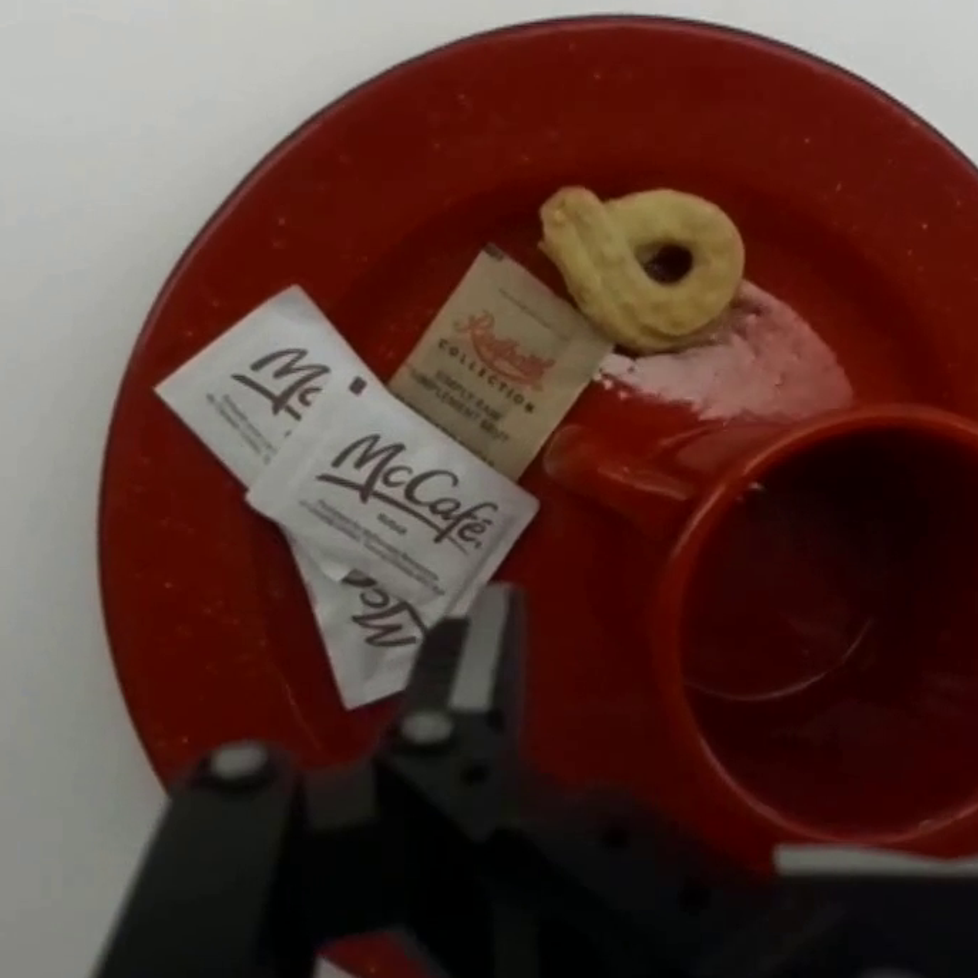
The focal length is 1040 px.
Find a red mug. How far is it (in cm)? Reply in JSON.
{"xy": [871, 612], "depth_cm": 28.9}
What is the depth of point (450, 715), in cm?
11.7
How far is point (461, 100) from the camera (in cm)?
25.0
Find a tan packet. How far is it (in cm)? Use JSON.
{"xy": [491, 377], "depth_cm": 27.1}
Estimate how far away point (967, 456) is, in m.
0.217
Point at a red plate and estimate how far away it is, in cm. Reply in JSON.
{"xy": [618, 107], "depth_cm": 26.0}
